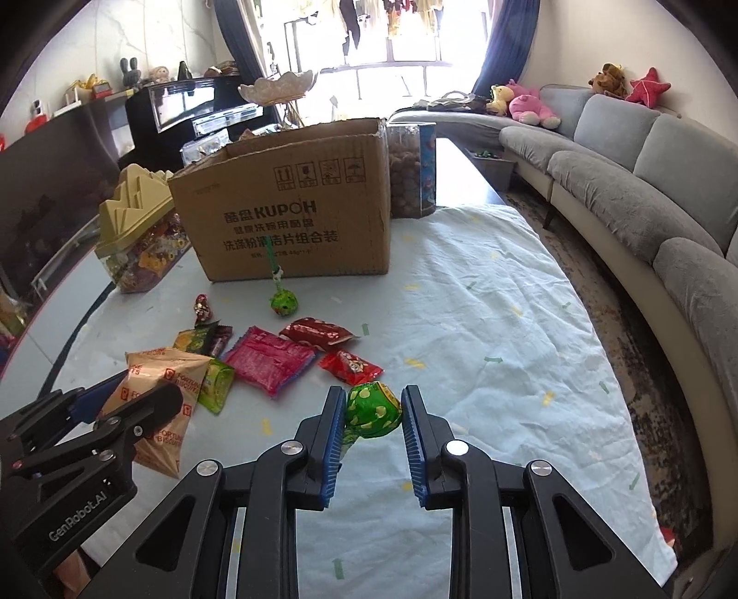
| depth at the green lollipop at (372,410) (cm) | 10.3 |
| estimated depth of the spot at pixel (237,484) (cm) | 6.1 |
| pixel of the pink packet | (270,360) |
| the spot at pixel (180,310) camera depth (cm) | 29.7 |
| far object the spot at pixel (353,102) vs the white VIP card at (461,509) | not found |
